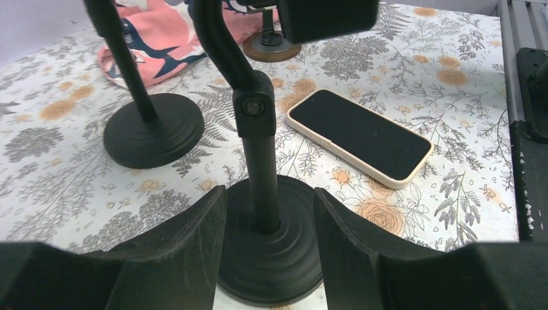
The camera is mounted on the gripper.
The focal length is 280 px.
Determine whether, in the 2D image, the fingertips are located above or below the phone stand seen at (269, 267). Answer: above
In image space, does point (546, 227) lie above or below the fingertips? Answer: below
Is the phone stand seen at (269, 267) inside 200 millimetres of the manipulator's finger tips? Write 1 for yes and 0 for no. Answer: 1
